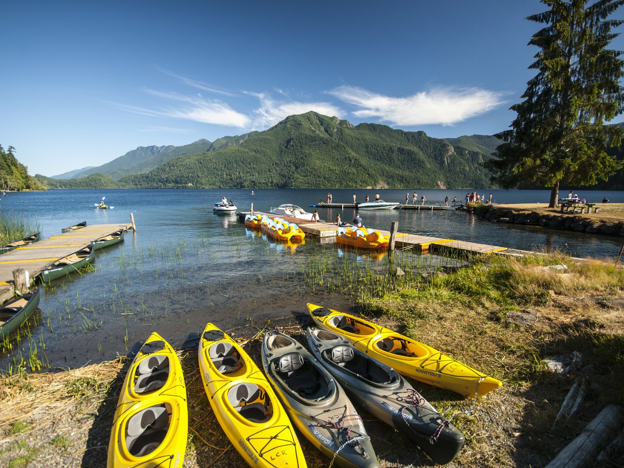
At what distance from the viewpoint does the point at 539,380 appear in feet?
16.2

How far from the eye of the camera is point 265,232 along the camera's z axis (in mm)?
26146

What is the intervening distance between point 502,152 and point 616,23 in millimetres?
13108

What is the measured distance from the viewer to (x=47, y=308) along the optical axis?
10738 mm

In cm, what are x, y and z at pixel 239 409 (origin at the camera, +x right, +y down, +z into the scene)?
(-116, 284, 458)

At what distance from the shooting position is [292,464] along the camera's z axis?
3418 millimetres

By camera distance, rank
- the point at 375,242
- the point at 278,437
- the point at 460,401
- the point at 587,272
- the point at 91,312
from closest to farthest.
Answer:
the point at 278,437 < the point at 460,401 < the point at 587,272 < the point at 91,312 < the point at 375,242

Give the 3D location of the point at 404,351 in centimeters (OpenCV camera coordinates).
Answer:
(197, 249, 578)

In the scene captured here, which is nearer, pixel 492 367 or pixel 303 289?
pixel 492 367

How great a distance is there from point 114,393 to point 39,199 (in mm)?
103339

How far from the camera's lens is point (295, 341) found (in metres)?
5.96

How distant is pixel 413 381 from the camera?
545 cm

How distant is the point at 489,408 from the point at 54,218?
172 ft

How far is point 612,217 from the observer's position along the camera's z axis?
24.1 m

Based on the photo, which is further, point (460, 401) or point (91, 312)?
point (91, 312)

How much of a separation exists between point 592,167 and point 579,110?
18.5 ft

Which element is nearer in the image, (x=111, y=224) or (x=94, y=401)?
(x=94, y=401)

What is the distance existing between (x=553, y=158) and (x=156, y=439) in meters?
34.6

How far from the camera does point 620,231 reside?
22.2 m

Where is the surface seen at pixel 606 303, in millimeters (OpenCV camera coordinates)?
(7130, 1690, 6359)

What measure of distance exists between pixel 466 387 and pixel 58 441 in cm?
652

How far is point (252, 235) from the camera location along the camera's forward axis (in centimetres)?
2579

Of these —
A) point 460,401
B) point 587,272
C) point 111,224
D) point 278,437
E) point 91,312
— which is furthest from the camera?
point 111,224
